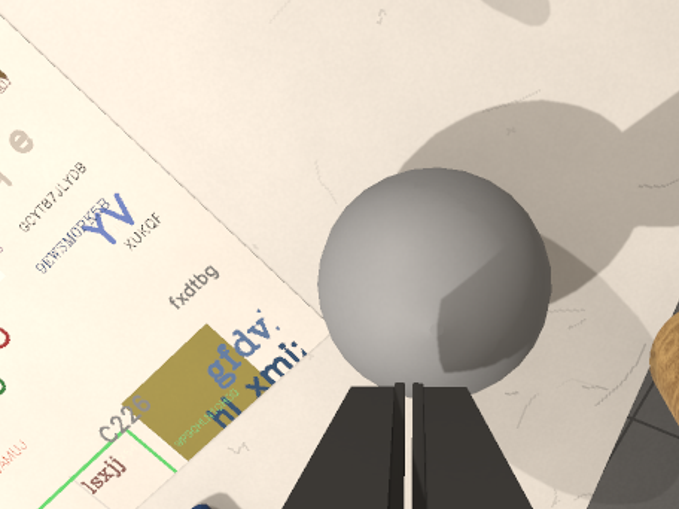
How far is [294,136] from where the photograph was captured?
172mm

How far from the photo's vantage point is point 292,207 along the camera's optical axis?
17.7 cm

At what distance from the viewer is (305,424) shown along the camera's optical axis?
7.58 inches

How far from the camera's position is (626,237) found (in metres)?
0.173

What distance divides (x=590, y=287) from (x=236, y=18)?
3.50 inches

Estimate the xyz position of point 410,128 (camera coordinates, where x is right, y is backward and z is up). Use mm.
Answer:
(14, -170, 25)

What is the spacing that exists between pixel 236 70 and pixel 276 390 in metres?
0.069

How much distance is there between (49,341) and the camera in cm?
19.1

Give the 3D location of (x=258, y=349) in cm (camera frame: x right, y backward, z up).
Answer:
(-1.7, -18.7, -2.0)

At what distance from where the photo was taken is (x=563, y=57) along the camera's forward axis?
163 millimetres

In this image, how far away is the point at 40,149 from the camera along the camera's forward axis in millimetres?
177

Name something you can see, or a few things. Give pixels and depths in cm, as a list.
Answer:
- ball (434,282): 13.6 cm

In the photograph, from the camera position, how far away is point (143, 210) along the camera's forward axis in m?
0.179
